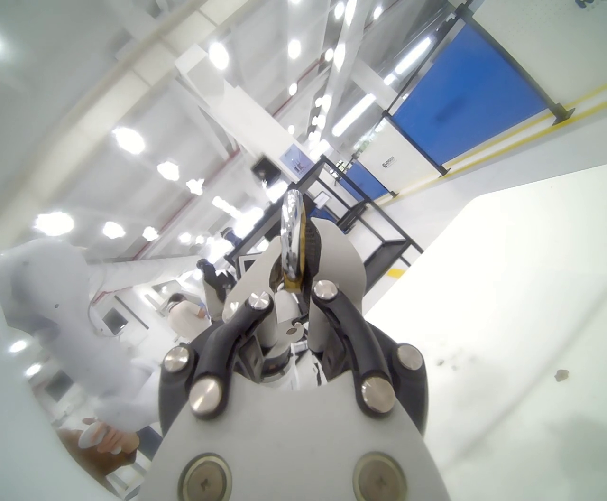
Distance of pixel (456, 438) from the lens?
It's about 23 centimeters away.
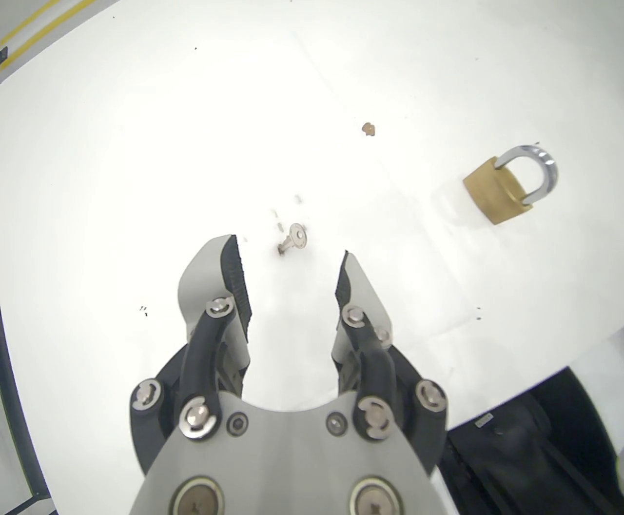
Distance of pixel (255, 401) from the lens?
It's about 17 centimeters away.
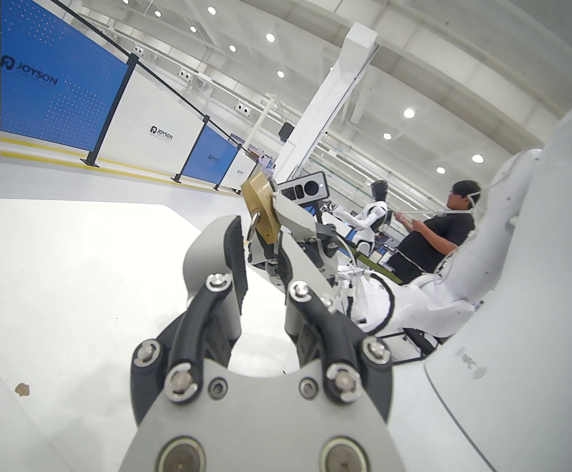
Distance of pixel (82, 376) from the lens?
It's about 22 centimeters away.
